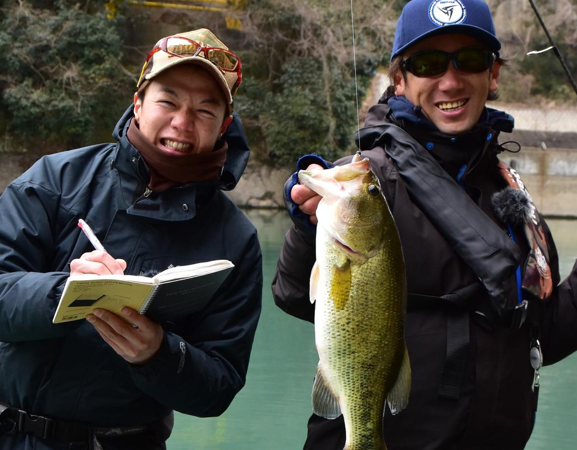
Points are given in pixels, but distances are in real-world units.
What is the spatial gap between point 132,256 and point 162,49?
58 centimetres

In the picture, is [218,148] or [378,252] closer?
[378,252]

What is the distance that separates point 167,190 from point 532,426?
1163 millimetres

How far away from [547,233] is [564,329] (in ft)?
0.94

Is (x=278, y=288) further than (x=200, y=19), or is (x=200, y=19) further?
(x=200, y=19)

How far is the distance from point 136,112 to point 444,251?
94 cm

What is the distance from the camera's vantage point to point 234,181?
240cm

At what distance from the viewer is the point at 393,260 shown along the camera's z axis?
1.98 m

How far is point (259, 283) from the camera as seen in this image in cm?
243

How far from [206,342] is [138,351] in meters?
0.30

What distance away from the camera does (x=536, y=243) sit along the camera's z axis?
241 cm

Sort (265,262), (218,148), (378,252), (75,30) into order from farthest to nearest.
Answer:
(75,30) > (265,262) > (218,148) > (378,252)

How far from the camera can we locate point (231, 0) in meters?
22.6

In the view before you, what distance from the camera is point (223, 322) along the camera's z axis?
2.31 m

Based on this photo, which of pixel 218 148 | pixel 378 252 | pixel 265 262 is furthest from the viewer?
pixel 265 262

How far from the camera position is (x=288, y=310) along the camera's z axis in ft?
7.69

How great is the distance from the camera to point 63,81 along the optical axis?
67.3ft

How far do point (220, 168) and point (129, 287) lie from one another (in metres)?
0.62

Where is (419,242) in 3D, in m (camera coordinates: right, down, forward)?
(0.33, 0.05, 2.21)

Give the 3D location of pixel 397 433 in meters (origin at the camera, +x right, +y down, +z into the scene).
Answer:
(0.27, 0.52, 2.15)

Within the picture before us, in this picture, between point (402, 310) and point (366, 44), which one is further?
point (366, 44)

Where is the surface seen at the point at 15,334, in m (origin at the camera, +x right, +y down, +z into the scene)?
(-0.64, 0.26, 2.02)

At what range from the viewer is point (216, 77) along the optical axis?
235cm
